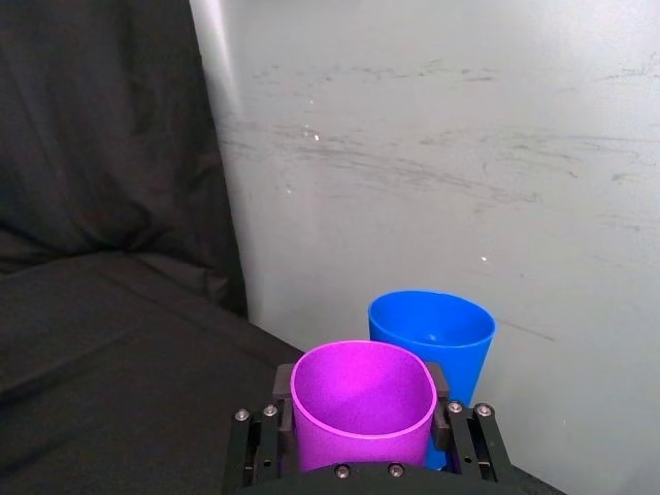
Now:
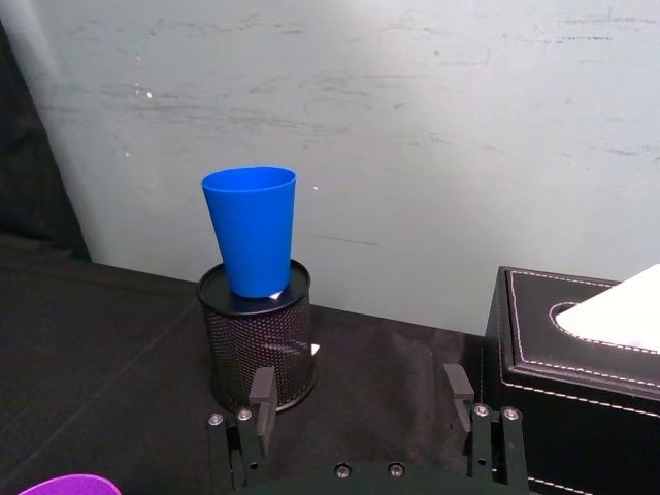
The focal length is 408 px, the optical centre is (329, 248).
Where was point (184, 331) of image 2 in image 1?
hidden
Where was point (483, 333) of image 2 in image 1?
out of view
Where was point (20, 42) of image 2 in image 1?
[216, 85]
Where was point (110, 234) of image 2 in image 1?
[264, 263]
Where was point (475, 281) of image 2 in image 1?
out of view
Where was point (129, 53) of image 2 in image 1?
[303, 96]
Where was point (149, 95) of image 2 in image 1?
[316, 138]
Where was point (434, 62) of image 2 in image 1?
out of view
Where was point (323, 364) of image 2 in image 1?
out of view
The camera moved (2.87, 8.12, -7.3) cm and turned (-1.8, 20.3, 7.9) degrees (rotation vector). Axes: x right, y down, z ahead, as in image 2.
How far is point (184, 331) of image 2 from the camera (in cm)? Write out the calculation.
Match in image 1: hidden, so can't triangulate
Depth by eye ≈ 40.9 cm
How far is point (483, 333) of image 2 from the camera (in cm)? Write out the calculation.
Match in image 1: out of view, so can't triangulate
Depth by eye ≈ 69.3 cm
